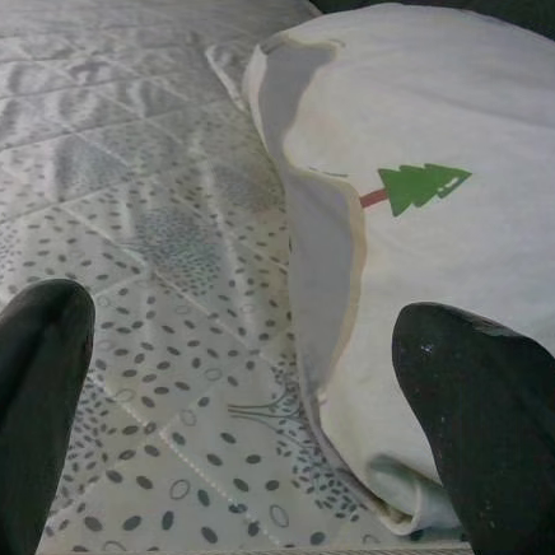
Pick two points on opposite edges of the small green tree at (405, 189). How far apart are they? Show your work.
True size ≈ 5.8 cm
Endpoints: (362, 197), (465, 179)
Size in pixels = √((465 - 362)² + (197 - 179)²) = 105 px
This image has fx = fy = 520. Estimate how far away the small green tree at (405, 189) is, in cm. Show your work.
Depth = focal length × true size / size in pixels = 520 × 5.8 / 105 = 28.7 cm
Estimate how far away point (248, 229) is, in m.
0.466
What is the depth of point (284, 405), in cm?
31.3
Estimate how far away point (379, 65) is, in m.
0.402
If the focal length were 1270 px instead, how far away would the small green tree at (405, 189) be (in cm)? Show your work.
Depth = focal length × true size / size in pixels = 1270 × 5.8 / 105 = 70.2 cm
